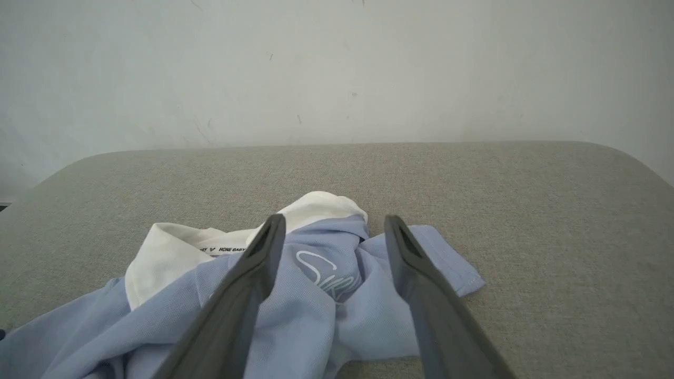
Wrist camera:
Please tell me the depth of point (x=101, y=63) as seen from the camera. Approximately 556 mm.
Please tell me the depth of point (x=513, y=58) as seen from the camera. Approximately 419 mm.
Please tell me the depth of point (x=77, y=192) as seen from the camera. Approximately 416 mm.
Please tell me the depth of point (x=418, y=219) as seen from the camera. Approximately 276 mm.
